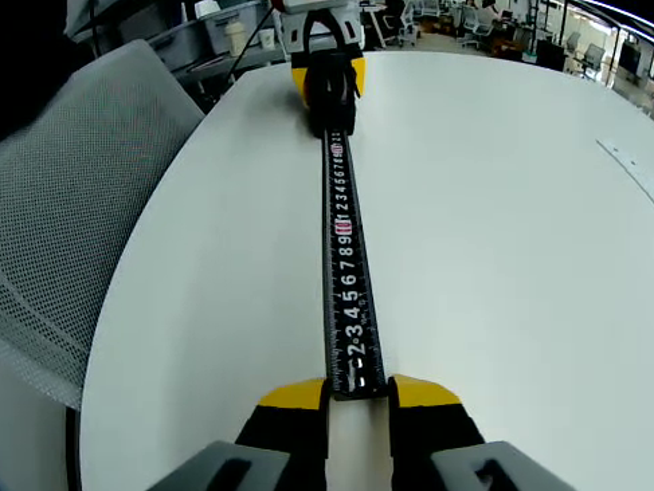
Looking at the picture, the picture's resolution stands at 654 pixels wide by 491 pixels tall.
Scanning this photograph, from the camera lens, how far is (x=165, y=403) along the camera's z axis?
0.414 feet

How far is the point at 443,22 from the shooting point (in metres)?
3.962

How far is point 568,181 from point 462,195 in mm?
129

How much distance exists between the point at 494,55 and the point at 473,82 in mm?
4300

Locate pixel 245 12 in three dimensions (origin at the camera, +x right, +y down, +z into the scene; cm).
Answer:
(-41.2, -104.0, 92.3)

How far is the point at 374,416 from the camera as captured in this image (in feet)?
0.370

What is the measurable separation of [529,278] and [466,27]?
5380 millimetres

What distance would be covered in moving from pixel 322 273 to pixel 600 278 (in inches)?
7.79

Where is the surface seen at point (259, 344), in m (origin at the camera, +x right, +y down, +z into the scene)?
(-0.038, 0.053, 0.146)

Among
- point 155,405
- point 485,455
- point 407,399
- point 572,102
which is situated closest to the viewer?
point 485,455

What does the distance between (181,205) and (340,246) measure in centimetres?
16.5

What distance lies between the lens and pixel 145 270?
19.4 centimetres

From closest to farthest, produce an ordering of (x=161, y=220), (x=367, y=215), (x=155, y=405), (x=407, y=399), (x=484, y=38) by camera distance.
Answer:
(x=407, y=399) → (x=155, y=405) → (x=367, y=215) → (x=161, y=220) → (x=484, y=38)

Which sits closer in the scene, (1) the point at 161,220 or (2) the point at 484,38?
(1) the point at 161,220

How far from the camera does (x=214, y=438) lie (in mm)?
113

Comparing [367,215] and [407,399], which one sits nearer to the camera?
[407,399]

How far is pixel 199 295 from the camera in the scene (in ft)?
0.563

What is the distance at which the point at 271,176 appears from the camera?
244mm

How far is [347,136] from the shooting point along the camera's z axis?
25.8 centimetres

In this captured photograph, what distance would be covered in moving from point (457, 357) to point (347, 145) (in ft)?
0.649

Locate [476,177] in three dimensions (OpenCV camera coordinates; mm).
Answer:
(124, -58, 210)

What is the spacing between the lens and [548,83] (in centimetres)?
40.4

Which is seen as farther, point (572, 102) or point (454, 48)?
point (454, 48)
